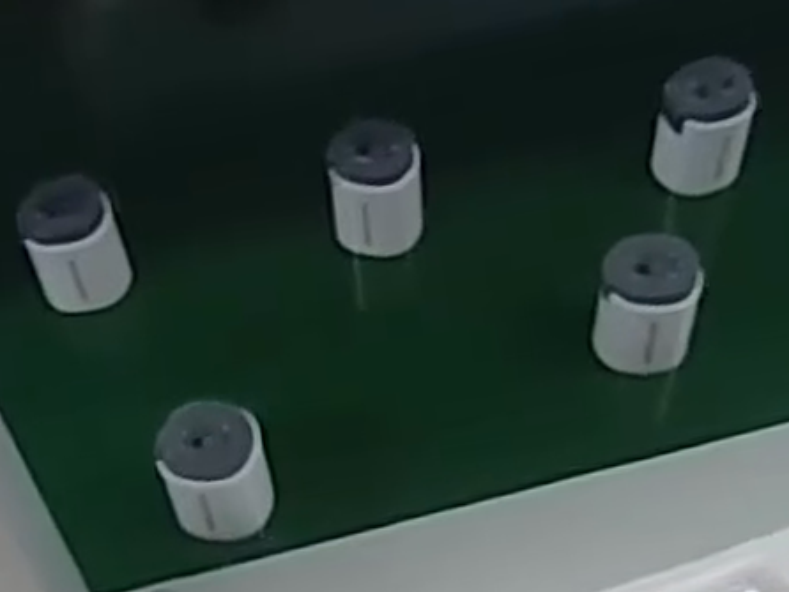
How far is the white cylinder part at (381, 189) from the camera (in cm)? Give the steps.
Opposite edges: (375, 119), (375, 260)
Real size ≈ 4.9 cm
Size in the image = 260 - 119 = 141 px
Focal length ≈ 1370 px
Depth = focal length · real size / size in the image = 1370 · 4.9 / 141 = 47.6 cm
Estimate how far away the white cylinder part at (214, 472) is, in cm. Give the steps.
Opposite edges: (214, 399), (214, 544)
Real size ≈ 4.4 cm
Size in the image = 544 - 399 = 145 px
Depth = focal length · real size / size in the image = 1370 · 4.4 / 145 = 41.6 cm
